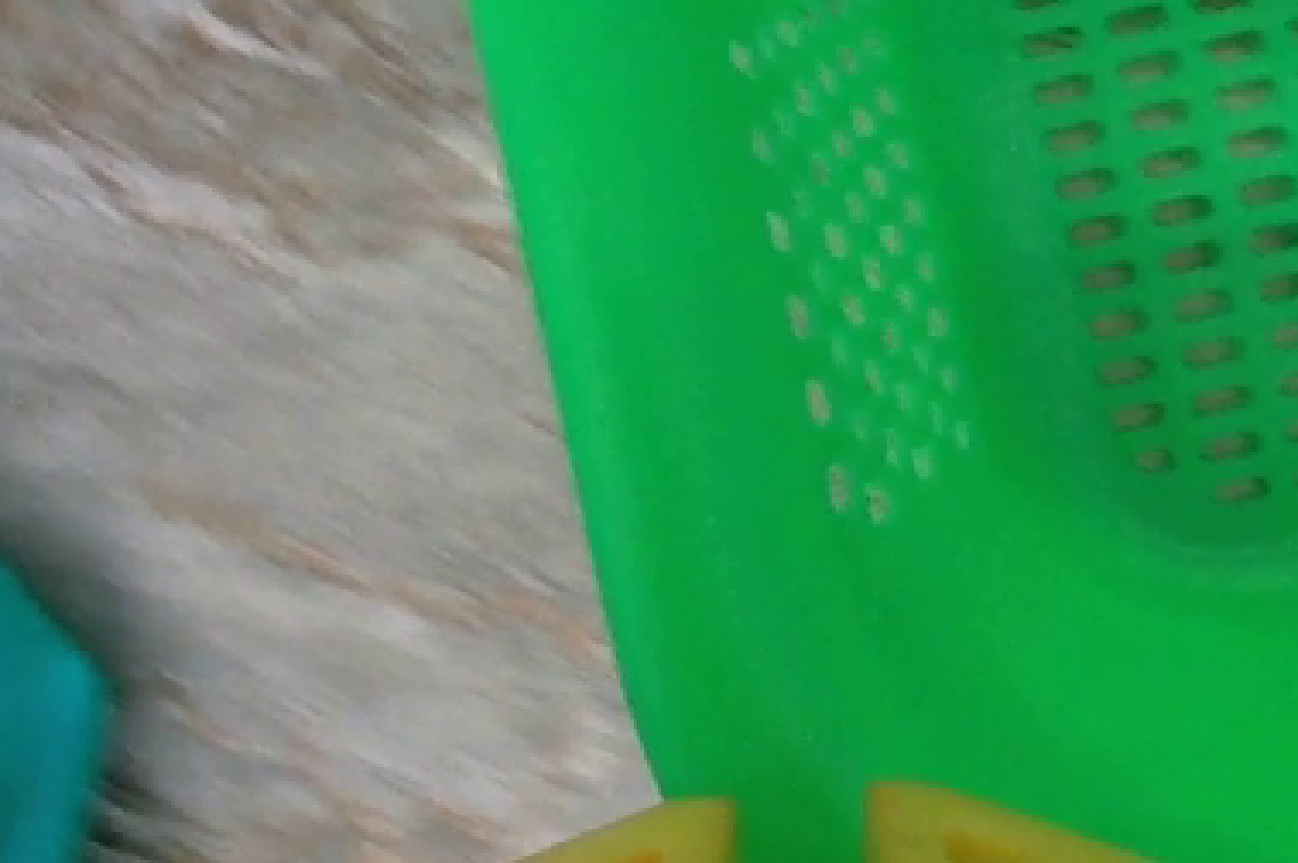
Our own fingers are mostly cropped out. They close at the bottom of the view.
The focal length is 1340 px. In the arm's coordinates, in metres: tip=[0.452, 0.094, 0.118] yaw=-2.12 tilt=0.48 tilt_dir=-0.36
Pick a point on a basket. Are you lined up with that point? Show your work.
Basket: pixel (1231, 42)
Where the gripper would land: (804, 857)
Gap right in the image ≈ 0.051 m
Gap up in the image ≈ 0.078 m
Image right, in the arm's axes = (cos(yaw), sin(yaw)) = (cos(-2.12), sin(-2.12)) = (-0.522, -0.853)
Image up, in the arm's axes = (-sin(yaw), cos(yaw)) = (0.853, -0.522)
Move = gap right × image right + gap up × image up = 0.051 × (-0.522, -0.853) + 0.078 × (0.853, -0.522) = (0.040, -0.084) m
Goal = tip + move = (0.452, 0.094) + (0.040, -0.084) = (0.492, 0.010) m
Length of the move = √(0.040² + (-0.084)²) = 0.093 m
Lined up (within 0.02 m)? 0.093 ≥ 0.02, so no
